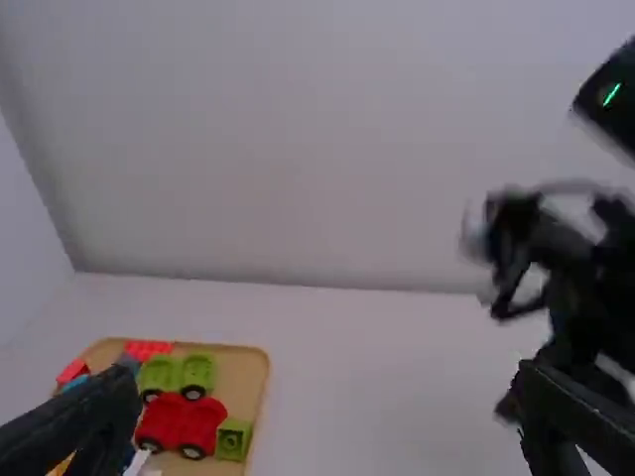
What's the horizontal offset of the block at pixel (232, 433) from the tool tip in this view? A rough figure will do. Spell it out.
Left four inches
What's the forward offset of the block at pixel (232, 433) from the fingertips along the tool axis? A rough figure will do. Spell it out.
Nine inches
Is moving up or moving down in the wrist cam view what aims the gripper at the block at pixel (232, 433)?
Down
